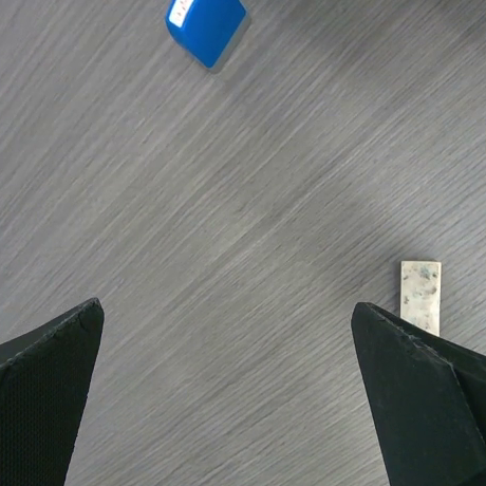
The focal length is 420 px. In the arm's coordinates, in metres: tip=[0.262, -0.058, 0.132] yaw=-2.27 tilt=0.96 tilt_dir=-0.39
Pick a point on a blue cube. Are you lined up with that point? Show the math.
Blue cube: pixel (206, 26)
Spot straight below the gripper: (308, 288)
Error right in the image ≈ -0.052 m
Error up in the image ≈ 0.157 m
Image right, in the arm's axes = (cos(yaw), sin(yaw)) = (cos(-2.27), sin(-2.27)) = (-0.644, -0.765)
Image up, in the arm's axes = (-sin(yaw), cos(yaw)) = (0.765, -0.644)
Move = error right * image right + error up * image up = -0.052 * (-0.644, -0.765) + 0.157 * (0.765, -0.644) = (0.154, -0.061) m
Goal = tip + move = (0.262, -0.058) + (0.154, -0.061) = (0.416, -0.119) m
Distance to move = sqrt(0.154^2 + (-0.061)^2) = 0.166 m
Lined up (within 0.02 m)? 0.166 >= 0.02, so no
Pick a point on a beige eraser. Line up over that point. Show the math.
Beige eraser: pixel (421, 296)
Spot straight below the gripper: (308, 288)
Error right in the image ≈ 0.064 m
Error up in the image ≈ -0.002 m
Image right, in the arm's axes = (cos(yaw), sin(yaw)) = (cos(-2.27), sin(-2.27)) = (-0.644, -0.765)
Image up, in the arm's axes = (-sin(yaw), cos(yaw)) = (0.765, -0.644)
Move = error right * image right + error up * image up = 0.064 * (-0.644, -0.765) + (-0.002) * (0.765, -0.644) = (-0.043, -0.048) m
Goal = tip + move = (0.262, -0.058) + (-0.043, -0.048) = (0.219, -0.106) m
Distance to move = sqrt((-0.043)^2 + (-0.048)^2) = 0.064 m
Lined up before moving (within 0.02 m)? 0.064 >= 0.02, so no
